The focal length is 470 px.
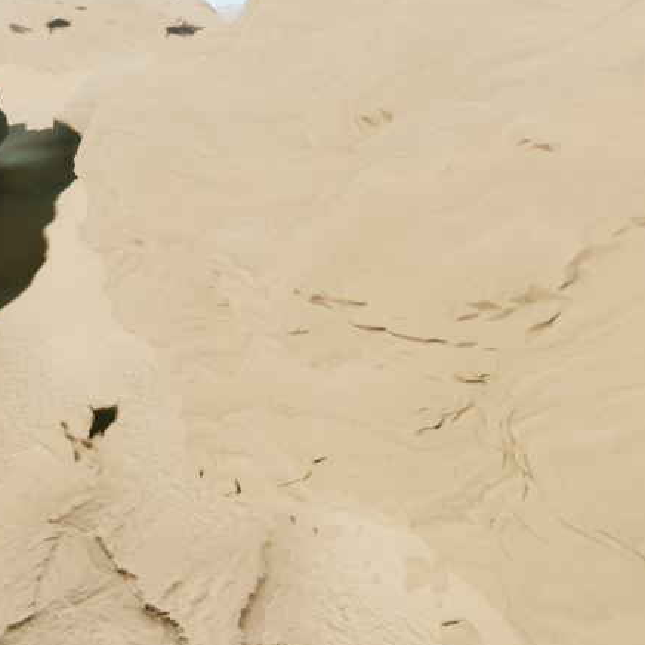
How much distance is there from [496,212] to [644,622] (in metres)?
8.32

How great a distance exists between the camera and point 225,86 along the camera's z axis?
2099 cm

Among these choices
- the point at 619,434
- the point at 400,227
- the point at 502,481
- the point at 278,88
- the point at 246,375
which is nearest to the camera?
the point at 619,434

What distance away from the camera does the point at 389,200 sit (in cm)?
1285

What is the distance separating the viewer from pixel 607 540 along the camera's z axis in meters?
8.47

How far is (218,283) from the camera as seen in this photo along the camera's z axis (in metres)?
18.4

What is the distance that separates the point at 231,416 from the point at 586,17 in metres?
17.5

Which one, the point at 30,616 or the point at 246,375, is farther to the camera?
the point at 246,375

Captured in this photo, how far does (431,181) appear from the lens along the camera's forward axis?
41.8 ft

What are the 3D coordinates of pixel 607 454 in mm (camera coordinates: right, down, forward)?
(5015, 2323, 8535)

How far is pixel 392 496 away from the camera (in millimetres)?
14507

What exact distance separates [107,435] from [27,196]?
28372 millimetres

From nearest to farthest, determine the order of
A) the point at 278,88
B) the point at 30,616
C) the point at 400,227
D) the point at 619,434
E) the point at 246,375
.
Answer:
1. the point at 619,434
2. the point at 400,227
3. the point at 30,616
4. the point at 246,375
5. the point at 278,88

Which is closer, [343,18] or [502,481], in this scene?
[502,481]

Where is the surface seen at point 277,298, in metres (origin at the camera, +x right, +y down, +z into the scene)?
(-1.59, -0.87, 16.44)

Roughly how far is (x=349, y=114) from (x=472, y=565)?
1515 centimetres

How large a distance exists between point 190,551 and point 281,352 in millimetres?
6920

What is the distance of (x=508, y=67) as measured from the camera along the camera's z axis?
1263 centimetres

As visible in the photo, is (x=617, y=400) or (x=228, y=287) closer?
(x=617, y=400)

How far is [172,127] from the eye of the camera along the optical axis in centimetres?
2059

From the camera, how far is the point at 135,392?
21.0 m

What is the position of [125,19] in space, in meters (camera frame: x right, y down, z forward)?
(-26.54, -40.62, 61.90)

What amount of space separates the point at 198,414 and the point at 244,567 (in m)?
6.09
